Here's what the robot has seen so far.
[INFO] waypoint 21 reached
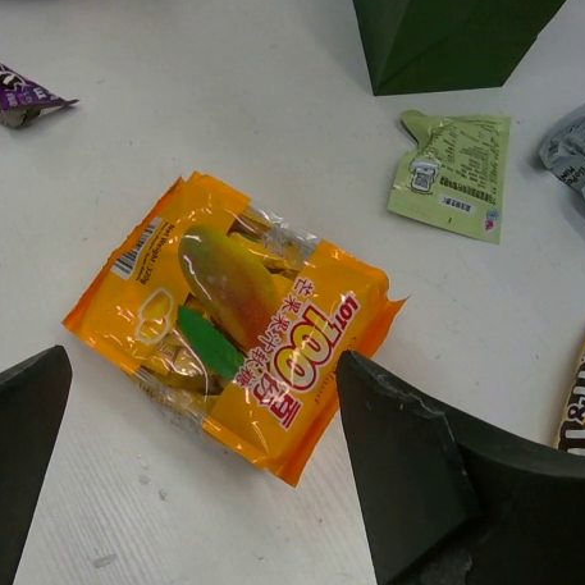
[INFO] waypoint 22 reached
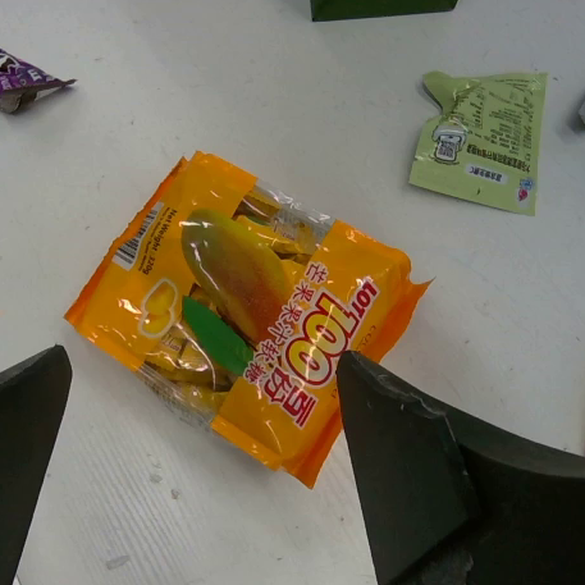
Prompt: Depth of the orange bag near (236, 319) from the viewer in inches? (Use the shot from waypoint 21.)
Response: Somewhere near 11.1 inches.

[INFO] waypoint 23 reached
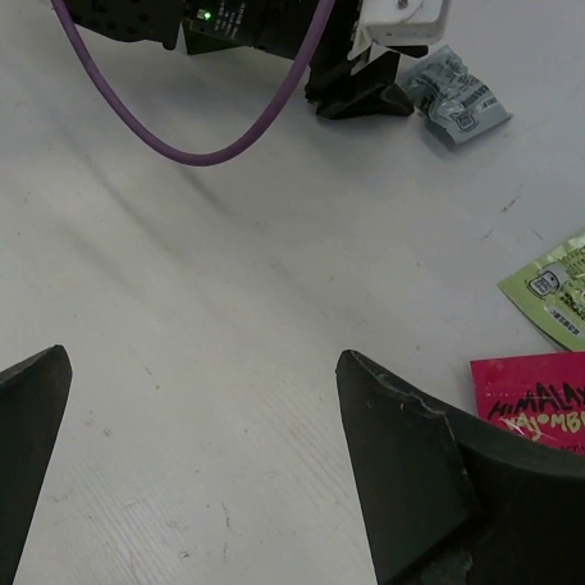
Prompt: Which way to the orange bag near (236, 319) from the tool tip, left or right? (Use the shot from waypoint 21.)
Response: Should be right.

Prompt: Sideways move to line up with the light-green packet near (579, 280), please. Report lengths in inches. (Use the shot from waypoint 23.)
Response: Should be 10.5 inches to the right.

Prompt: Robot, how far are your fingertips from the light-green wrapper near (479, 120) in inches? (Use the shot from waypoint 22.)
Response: The light-green wrapper near (479, 120) is 11.7 inches away.

